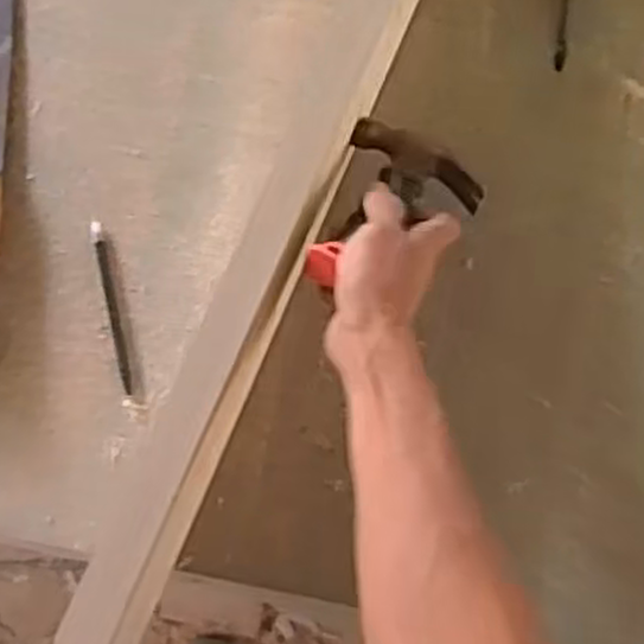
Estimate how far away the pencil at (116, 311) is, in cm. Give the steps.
Edges: (98, 223), (133, 400)
Actual size parallel to the image plane ≈ 13.8 cm
Apparent size = sqrt((133 - 98)^2 + (400 - 223)^2) = 180 px
Focal length ≈ 920 px
Distance = focal length * actual size / apparent size = 920 * 13.8 / 180 = 70.5 cm
